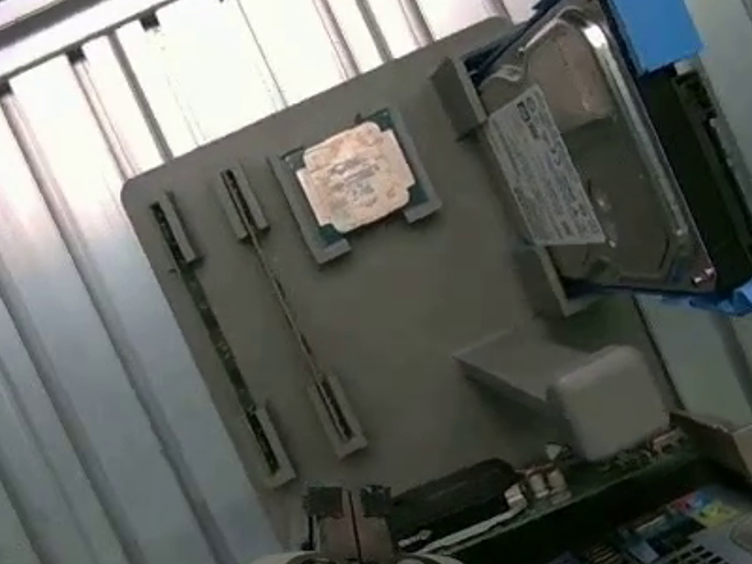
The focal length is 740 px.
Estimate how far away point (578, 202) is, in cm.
27.2
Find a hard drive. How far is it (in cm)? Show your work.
Location: (611, 160)
Edge pixels: (549, 9), (673, 289)
Size in the image = sqrt((673 - 549)^2 + (289 - 9)^2) = 306 px
Real size ≈ 10.0 cm
Distance = focal length * real size / size in the image = 740 * 10.0 / 306 = 24.2 cm
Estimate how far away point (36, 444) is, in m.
0.37
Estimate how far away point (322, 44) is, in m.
0.36
